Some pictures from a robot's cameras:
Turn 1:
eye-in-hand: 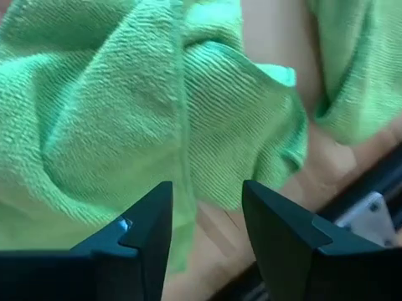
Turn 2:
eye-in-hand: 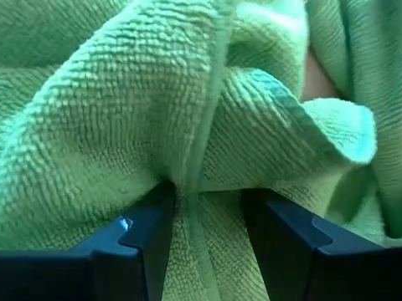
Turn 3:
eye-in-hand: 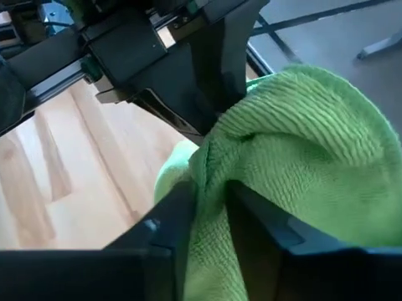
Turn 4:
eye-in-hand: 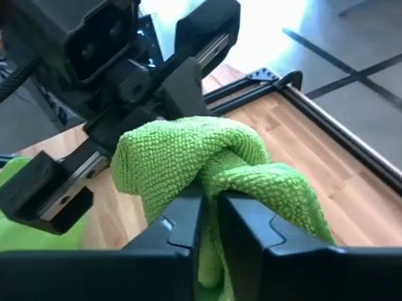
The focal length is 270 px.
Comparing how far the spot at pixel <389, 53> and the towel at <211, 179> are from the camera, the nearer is the towel at <211, 179>.
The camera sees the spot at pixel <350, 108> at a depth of 176.4 cm.
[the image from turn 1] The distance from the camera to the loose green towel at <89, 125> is 12.2 cm.
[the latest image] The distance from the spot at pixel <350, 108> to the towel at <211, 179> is 193.3 cm.
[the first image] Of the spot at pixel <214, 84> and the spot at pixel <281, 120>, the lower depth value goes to the spot at pixel <214, 84>.
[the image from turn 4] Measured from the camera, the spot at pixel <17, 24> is 14.3 cm away.
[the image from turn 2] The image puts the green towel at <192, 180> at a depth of 9.3 cm.
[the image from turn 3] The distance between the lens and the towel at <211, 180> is 11.2 cm.
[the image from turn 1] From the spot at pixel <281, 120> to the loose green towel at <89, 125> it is 12.7 cm.
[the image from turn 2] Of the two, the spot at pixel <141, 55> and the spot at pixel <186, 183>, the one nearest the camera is the spot at pixel <141, 55>.
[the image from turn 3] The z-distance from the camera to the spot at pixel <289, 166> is 11.5 cm.
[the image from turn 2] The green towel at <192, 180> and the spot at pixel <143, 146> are 2.0 cm apart.
